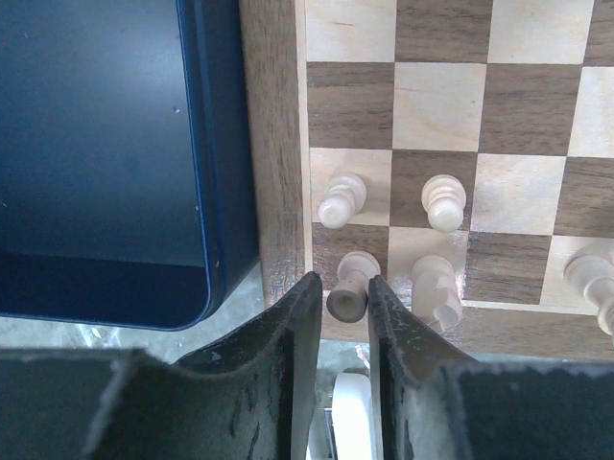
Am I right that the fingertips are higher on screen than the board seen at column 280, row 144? no
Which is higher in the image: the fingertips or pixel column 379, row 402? the fingertips
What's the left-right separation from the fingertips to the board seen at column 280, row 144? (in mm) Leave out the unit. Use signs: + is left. 25
